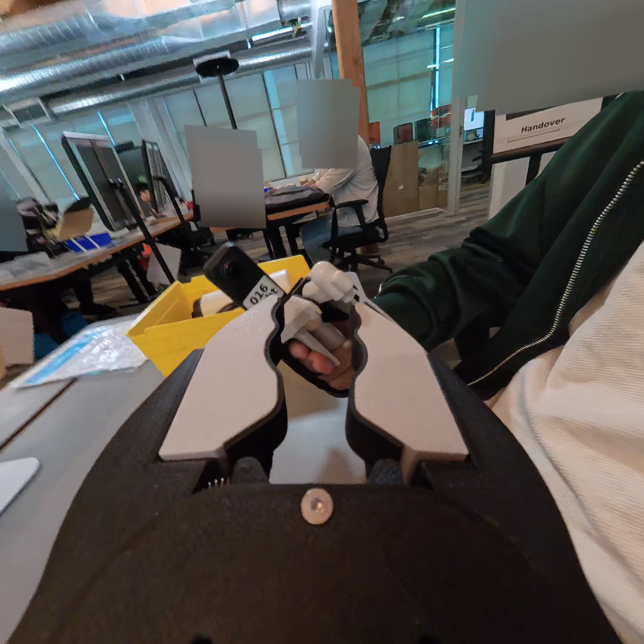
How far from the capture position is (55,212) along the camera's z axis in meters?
4.19

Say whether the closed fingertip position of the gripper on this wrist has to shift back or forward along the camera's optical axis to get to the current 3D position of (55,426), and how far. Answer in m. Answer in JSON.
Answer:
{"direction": "forward", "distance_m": 0.271}

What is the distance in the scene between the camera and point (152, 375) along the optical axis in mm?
482

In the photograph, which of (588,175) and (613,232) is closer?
(613,232)

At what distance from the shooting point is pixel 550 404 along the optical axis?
0.23 metres

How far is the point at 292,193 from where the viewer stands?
1.73m

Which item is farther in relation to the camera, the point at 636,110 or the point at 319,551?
the point at 636,110

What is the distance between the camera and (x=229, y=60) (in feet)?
8.25

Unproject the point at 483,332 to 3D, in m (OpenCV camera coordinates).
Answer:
(0.214, 0.014, 0.359)

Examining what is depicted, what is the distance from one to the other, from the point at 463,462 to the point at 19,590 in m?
0.40

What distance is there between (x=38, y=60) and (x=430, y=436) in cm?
624.3

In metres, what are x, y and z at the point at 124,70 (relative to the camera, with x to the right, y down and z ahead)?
(-3.011, -3.828, 4.115)

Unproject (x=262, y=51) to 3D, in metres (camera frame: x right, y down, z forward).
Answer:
(-1.048, -4.768, 4.757)

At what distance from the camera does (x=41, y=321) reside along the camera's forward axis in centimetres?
198.9

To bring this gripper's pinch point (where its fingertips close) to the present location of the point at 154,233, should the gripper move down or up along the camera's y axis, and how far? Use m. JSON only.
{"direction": "up", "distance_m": 0.930}

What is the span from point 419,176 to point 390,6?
243.9cm

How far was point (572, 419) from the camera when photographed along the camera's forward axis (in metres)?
0.21

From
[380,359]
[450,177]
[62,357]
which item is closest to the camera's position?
[380,359]

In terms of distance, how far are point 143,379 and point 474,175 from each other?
5.99m

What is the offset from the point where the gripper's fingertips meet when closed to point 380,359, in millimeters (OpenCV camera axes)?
(21, 22, -55)

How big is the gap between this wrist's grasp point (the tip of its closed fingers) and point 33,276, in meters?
2.56

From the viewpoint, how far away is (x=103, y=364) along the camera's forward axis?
0.55m

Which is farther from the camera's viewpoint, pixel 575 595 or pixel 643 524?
pixel 643 524

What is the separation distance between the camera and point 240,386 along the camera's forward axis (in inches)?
3.13

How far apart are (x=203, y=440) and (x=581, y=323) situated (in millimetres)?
346

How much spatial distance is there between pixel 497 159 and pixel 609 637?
93.7 centimetres

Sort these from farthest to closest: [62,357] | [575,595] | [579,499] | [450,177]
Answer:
[450,177] → [62,357] → [579,499] → [575,595]
